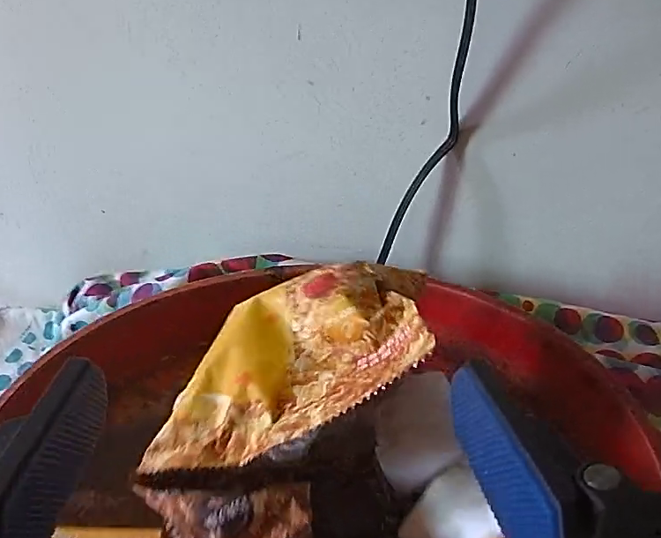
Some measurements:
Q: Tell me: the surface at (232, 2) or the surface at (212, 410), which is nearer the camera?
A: surface at (212, 410)
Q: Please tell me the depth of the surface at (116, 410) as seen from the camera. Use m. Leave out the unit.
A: 0.287
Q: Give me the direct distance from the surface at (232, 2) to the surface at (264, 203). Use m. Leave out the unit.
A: 0.153
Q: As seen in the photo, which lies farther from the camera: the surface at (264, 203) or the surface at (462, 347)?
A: surface at (264, 203)
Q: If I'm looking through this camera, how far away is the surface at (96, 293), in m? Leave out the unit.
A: 0.451
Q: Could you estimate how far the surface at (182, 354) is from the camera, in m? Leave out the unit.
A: 0.326
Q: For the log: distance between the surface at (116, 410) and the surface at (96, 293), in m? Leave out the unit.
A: 0.195
